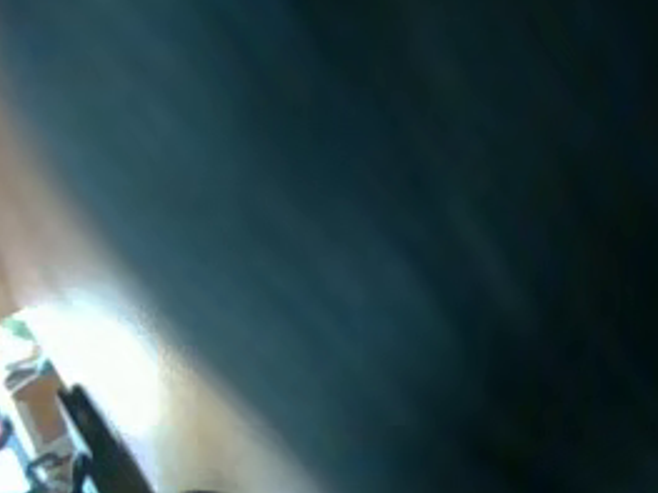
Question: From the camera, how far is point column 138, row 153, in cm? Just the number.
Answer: 26.2

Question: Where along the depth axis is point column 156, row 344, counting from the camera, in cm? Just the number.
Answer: 34.6

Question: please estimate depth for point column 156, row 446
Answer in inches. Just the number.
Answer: 17.5

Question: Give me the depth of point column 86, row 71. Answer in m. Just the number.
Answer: 0.283

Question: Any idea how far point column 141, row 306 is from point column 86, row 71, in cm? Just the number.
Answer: 10.5

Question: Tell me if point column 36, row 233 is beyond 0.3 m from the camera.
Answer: yep

